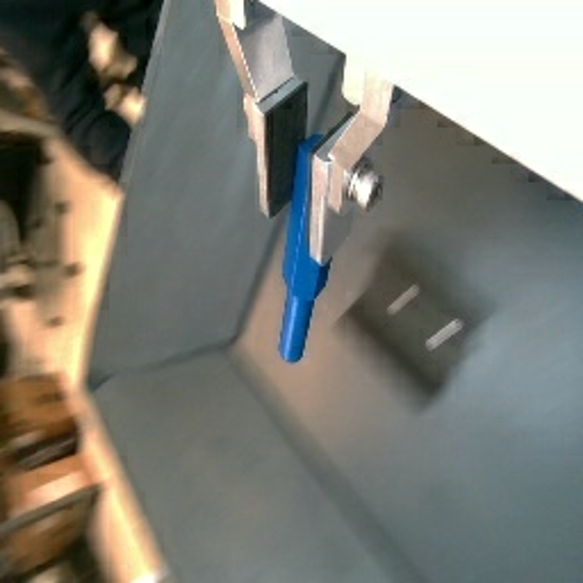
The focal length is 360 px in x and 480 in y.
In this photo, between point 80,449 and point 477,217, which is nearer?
point 477,217

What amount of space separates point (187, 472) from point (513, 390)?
0.395 metres

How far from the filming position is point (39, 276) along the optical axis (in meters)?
2.396

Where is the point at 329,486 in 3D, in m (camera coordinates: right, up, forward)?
(0.056, -0.188, 0.455)

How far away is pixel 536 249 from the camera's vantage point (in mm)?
332

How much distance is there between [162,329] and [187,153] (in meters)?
0.203

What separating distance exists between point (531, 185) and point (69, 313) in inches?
94.37

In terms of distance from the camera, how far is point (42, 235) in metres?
2.371

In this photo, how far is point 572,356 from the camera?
316 mm

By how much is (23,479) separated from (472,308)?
7.418ft

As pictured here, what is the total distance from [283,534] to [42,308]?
254.9cm

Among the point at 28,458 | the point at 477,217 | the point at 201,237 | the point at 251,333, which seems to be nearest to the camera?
the point at 477,217

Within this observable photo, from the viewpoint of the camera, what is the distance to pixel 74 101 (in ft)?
2.303

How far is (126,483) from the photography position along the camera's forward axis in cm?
47.7

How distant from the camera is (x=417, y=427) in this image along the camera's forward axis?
39.7 centimetres

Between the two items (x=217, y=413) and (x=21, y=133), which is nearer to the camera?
(x=217, y=413)

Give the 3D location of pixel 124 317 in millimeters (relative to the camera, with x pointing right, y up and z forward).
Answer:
(-243, -30, 535)

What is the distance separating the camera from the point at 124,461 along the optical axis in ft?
1.615

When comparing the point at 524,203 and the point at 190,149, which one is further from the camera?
the point at 190,149

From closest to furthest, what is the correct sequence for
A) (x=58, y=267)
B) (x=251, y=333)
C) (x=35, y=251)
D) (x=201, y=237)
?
(x=201, y=237) → (x=251, y=333) → (x=58, y=267) → (x=35, y=251)

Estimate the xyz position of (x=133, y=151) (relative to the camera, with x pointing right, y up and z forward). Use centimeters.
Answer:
(-20.2, 14.0, 47.1)

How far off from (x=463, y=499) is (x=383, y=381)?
0.121 m

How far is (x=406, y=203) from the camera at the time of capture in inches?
15.91
